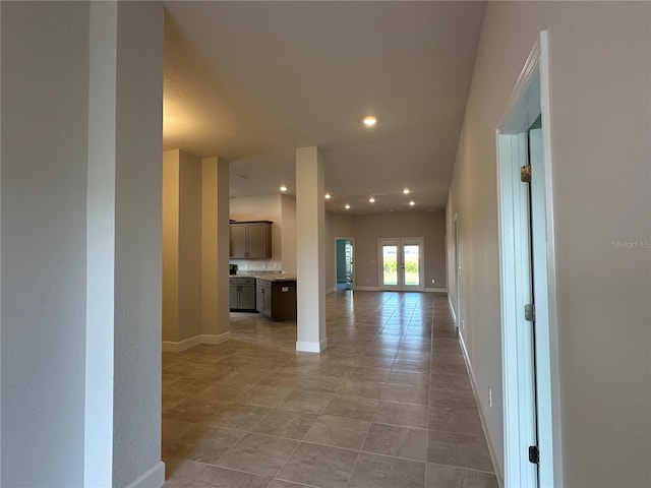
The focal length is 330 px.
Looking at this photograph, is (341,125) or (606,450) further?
(341,125)

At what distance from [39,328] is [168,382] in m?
2.39

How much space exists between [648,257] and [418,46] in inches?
94.3

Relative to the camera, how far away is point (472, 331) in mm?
3330

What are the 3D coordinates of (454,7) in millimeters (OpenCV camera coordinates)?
(806, -1482, 2084)

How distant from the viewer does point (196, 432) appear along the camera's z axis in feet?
8.34

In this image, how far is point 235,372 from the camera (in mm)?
3875

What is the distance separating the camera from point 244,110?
3.49 meters

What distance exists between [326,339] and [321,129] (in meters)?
2.90

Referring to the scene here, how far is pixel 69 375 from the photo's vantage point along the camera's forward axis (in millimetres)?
1636

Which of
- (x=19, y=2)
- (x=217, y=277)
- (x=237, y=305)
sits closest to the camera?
(x=19, y=2)

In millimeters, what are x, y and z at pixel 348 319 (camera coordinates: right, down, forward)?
(485, 1606, 7047)

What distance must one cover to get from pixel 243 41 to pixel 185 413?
9.91 feet

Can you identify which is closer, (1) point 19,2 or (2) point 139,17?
(1) point 19,2

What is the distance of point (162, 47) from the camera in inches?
79.0

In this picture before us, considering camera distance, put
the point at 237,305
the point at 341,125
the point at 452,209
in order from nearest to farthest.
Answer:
1. the point at 341,125
2. the point at 452,209
3. the point at 237,305

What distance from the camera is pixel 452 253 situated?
23.8 ft

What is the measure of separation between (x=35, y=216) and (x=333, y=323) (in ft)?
18.4

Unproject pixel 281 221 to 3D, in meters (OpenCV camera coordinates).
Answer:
(-1.12, -0.58, 8.45)

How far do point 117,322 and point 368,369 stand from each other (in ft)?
9.63

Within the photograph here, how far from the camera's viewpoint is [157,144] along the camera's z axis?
1.95 metres

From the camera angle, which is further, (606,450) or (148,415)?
(148,415)

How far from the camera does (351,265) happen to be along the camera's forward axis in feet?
43.0
